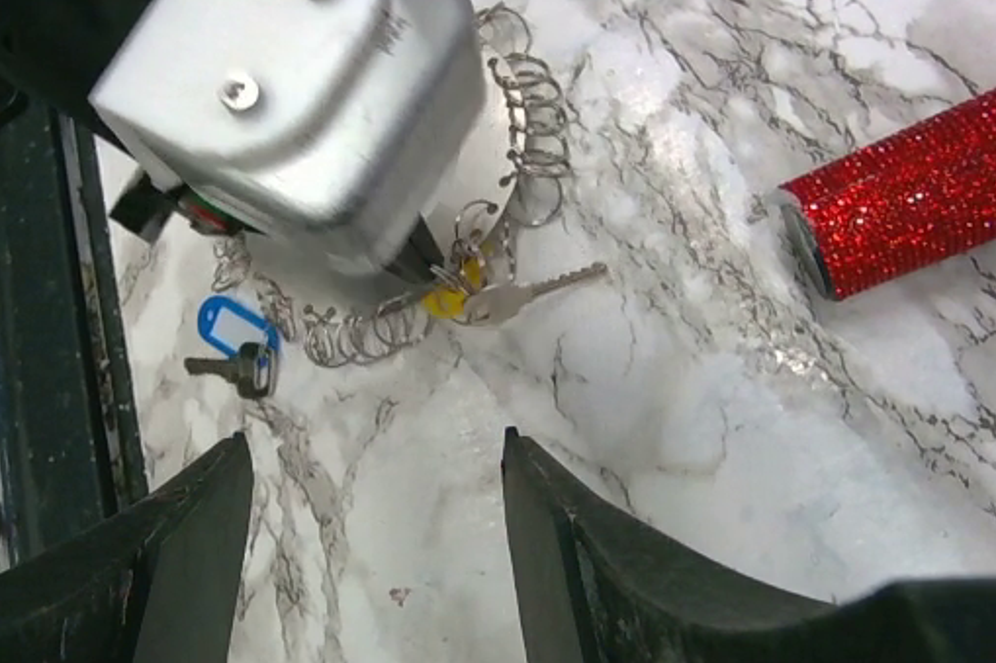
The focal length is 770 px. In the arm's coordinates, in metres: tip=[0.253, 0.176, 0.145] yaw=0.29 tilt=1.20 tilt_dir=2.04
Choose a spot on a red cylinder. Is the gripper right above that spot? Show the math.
Red cylinder: pixel (938, 188)
Where the gripper would land: (552, 508)
Gap right in the picture ≈ 0.121 m
Gap up in the picture ≈ 0.074 m
Picture right, in the arm's axes = (cos(yaw), sin(yaw)) = (cos(0.29), sin(0.29)) = (0.958, 0.286)
Picture up, in the arm's axes = (-sin(yaw), cos(yaw)) = (-0.286, 0.958)
Move = gap right × picture right + gap up × picture up = 0.121 × (0.958, 0.286) + 0.074 × (-0.286, 0.958) = (0.095, 0.105) m
Target = tip + move = (0.253, 0.176) + (0.095, 0.105) = (0.348, 0.281) m
Distance to move = √(0.095² + 0.105²) = 0.142 m
Lined up (within 0.02 m)? 0.142 ≥ 0.02, so no
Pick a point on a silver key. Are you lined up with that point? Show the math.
Silver key: pixel (503, 300)
Where the gripper would land: (552, 508)
Gap right in the picture ≈ -0.012 m
Gap up in the picture ≈ 0.078 m
Picture right, in the arm's axes = (cos(yaw), sin(yaw)) = (cos(0.29), sin(0.29)) = (0.958, 0.286)
Picture up, in the arm's axes = (-sin(yaw), cos(yaw)) = (-0.286, 0.958)
Move = gap right × picture right + gap up × picture up = -0.012 × (0.958, 0.286) + 0.078 × (-0.286, 0.958) = (-0.034, 0.071) m
Target = tip + move = (0.253, 0.176) + (-0.034, 0.071) = (0.219, 0.247) m
Distance to move = √((-0.034)² + 0.071²) = 0.079 m
Lined up (within 0.02 m)? 0.079 ≥ 0.02, so no
